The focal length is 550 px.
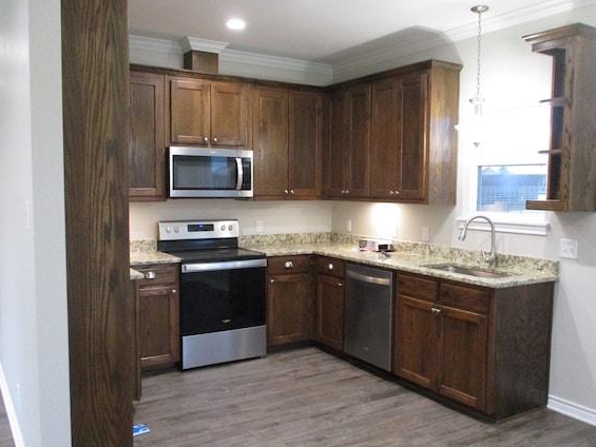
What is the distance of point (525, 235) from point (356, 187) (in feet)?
5.24

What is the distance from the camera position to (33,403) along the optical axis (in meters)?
2.28

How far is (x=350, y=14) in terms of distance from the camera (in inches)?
154

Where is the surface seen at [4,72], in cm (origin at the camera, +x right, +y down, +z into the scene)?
(-150, -77, 285)

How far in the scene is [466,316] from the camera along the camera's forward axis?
3.47 m

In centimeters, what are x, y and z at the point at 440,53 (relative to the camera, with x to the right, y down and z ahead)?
(115, -137, 441)

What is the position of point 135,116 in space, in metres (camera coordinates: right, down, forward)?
(-1.28, -0.85, 4.37)

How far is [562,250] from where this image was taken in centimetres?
352

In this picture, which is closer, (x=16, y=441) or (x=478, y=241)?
(x=16, y=441)

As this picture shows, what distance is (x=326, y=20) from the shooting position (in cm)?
405

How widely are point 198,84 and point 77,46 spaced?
8.49 ft

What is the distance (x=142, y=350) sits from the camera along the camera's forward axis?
417 cm

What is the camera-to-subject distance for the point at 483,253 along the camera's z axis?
401 centimetres

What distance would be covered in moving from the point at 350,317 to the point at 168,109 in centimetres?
227

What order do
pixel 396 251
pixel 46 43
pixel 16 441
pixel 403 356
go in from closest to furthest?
pixel 46 43 → pixel 16 441 → pixel 403 356 → pixel 396 251

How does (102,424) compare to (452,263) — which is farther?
(452,263)

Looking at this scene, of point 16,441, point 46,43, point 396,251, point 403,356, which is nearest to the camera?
point 46,43

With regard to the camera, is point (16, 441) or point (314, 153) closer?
point (16, 441)

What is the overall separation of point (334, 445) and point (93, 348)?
5.21ft

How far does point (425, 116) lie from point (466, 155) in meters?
0.45

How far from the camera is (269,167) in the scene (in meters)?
5.03

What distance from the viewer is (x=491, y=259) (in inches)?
155

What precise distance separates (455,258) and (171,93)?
8.66 ft
